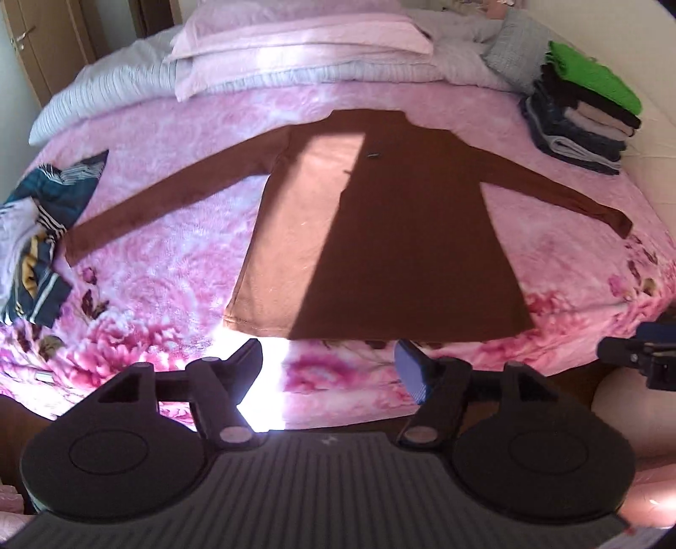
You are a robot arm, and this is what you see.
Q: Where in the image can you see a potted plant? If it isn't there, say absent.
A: absent
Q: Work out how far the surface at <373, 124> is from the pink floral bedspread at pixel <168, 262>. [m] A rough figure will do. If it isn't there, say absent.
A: Around 0.53 m.
